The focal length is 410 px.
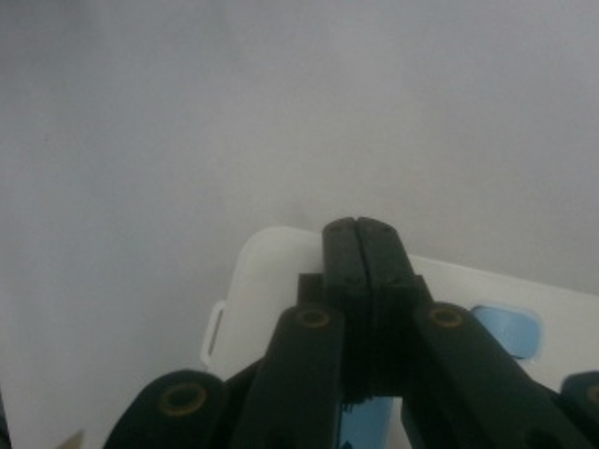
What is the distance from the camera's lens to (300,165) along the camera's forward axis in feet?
0.494

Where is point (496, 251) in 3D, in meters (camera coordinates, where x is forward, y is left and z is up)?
(0.141, -0.070, -0.010)

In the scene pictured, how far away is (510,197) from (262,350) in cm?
10.3

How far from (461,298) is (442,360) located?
0.053 m

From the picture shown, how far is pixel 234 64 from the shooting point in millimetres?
160

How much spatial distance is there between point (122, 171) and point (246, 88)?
0.182 feet

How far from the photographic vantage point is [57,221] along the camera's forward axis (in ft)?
0.492

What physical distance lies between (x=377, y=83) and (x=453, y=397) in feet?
0.420

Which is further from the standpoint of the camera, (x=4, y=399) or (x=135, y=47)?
(x=135, y=47)

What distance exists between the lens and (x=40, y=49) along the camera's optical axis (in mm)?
165

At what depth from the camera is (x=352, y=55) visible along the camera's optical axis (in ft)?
0.520

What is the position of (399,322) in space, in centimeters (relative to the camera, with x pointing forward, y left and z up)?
(7.9, -2.0, -1.9)

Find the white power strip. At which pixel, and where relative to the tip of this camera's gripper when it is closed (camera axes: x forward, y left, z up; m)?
(581,309), offset (-0.005, -0.063, -0.017)

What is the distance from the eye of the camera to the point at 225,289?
0.143 meters

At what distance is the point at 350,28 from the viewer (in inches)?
6.33

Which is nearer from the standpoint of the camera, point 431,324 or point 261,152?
point 431,324

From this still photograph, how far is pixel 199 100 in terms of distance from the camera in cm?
15.7

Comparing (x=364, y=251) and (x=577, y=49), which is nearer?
(x=364, y=251)
